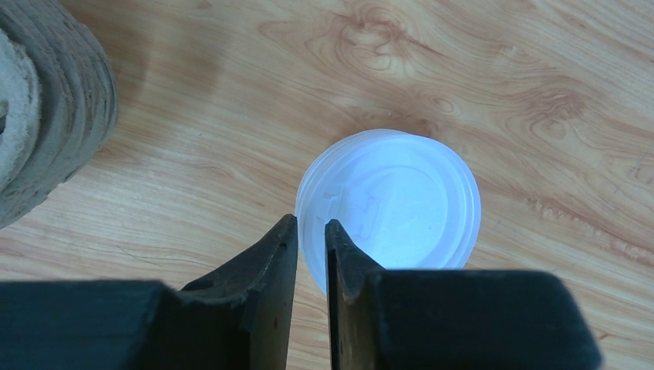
Aligning the TCP with the lid at (389, 183) requires a shift to the right.
